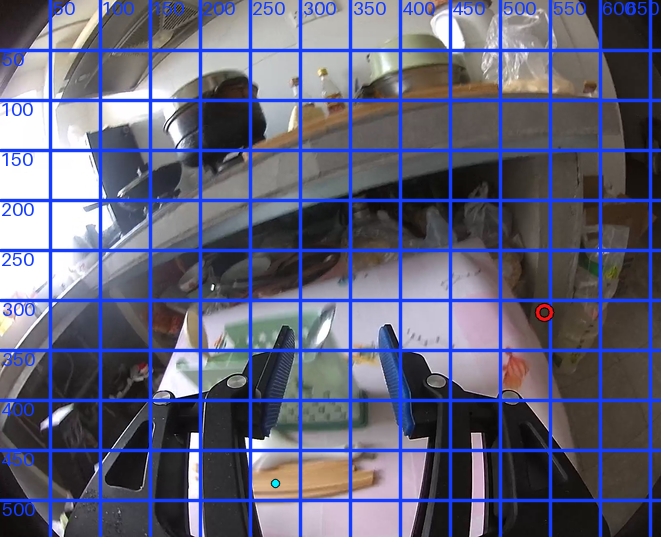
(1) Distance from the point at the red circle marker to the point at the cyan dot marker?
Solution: Roughly 0.692 metres.
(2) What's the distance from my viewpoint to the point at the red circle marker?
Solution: Roughly 0.498 metres.
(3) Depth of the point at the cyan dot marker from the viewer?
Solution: Roughly 0.216 metres.
